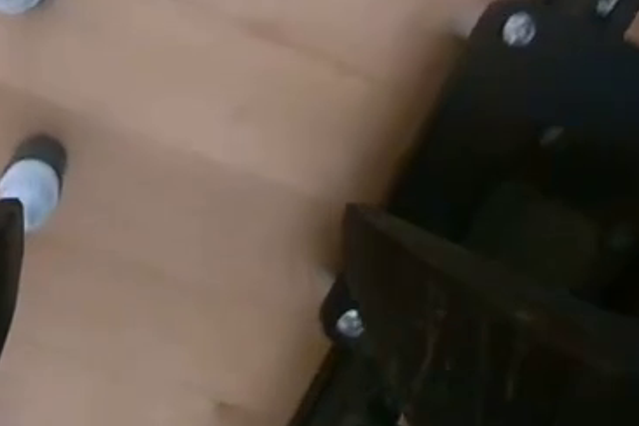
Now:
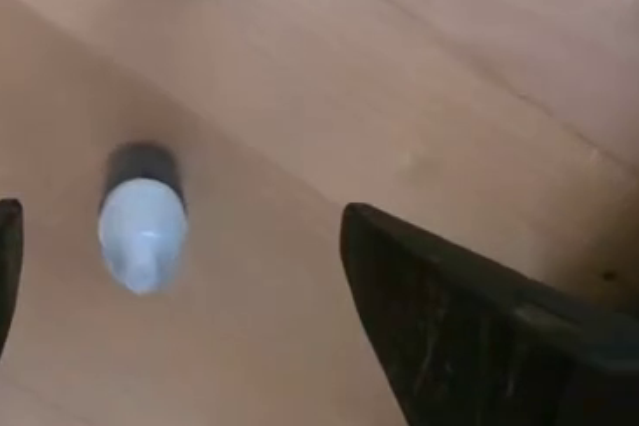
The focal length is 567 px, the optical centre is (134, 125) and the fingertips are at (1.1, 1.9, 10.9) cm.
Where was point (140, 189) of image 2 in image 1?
[23, 167]
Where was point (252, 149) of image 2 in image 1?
[112, 123]
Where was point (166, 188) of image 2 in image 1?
[42, 163]
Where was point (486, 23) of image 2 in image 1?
[256, 2]
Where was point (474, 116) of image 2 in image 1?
[266, 69]
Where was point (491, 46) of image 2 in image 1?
[264, 17]
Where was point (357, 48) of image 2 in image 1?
[168, 37]
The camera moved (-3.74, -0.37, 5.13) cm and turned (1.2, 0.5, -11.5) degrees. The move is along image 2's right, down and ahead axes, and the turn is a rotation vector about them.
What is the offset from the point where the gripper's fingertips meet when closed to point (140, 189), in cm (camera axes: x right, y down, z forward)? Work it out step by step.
Match in image 1: (23, 167)
Lens distortion: small
Corrected for the turn = (23, 167) rotated by (-1.2, -0.5, 11.5) degrees = (10, 155)
Parallax in x = 10 - 140 = -130 px
Pixels from centre = 10 - 134 = -124 px
Depth = (focal length * move right - pixels from centre * move ahead) / parallax = (567 * (-3.74) - (-124) * 5.13) / (-130) = (-2120.58 - (-636.12)) / (-130) = -1484.46 / (-130) = 11.4 cm
Right of the camera = (x - centre x) * depth / focal length = (140 - 134) * 11.4 / 567 = 0.1 cm
Down from the camera = (y - centre y) * depth / focal length = (189 - 125) * 11.4 / 567 = 1.3 cm
Offset = (right, down, depth) - fingertips = (0.1, 1.3, 11.4) - (1.1, 1.9, 10.9) = (-1.0, -0.6, 0.5) cm
Between the fingers? maybe
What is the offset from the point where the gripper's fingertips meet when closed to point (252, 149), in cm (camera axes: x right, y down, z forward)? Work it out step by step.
Match in image 1: (112, 123)
Lens distortion: small
Corrected for the turn = (112, 123) rotated by (-1.2, -0.5, 11.5) degrees = (107, 130)
Parallax in x = 107 - 252 = -145 px
Pixels from centre = 107 - 134 = -27 px
Depth = (focal length * move right - pixels from centre * move ahead) / parallax = (567 * (-3.74) - (-27) * 5.13) / (-145) = (-2120.58 - (-138.51)) / (-145) = -1982.07 / (-145) = 13.7 cm
Right of the camera = (x - centre x) * depth / focal length = (252 - 134) * 13.7 / 567 = 2.9 cm
Down from the camera = (y - centre y) * depth / focal length = (149 - 125) * 13.7 / 567 = 0.6 cm
Offset = (right, down, depth) - fingertips = (2.9, 0.6, 13.7) - (1.1, 1.9, 10.9) = (1.8, -1.3, 2.8) cm
Between the fingers? no
